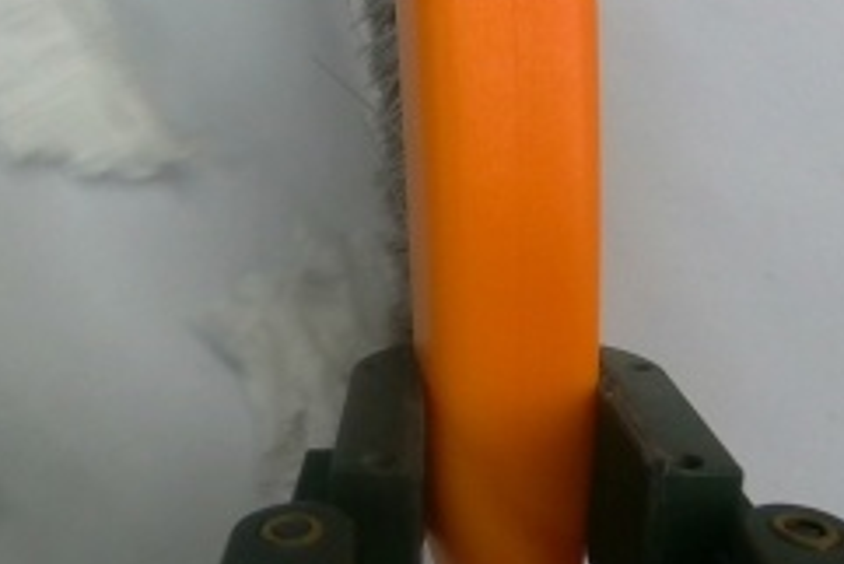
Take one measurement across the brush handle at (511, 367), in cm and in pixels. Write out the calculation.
Real size ≈ 2.0 cm
Edges: (426, 371), (597, 363)
Size in pixels = √((597 − 426)² + (371 − 363)²) = 171 px
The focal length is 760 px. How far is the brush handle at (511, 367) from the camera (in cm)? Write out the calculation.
Depth = focal length × real size / size in pixels = 760 × 2.0 / 171 = 8.9 cm
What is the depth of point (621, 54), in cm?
18.7
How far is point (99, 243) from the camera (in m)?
0.152
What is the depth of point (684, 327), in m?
0.180
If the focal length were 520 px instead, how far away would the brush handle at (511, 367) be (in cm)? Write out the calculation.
Depth = focal length × real size / size in pixels = 520 × 2.0 / 171 = 6.1 cm
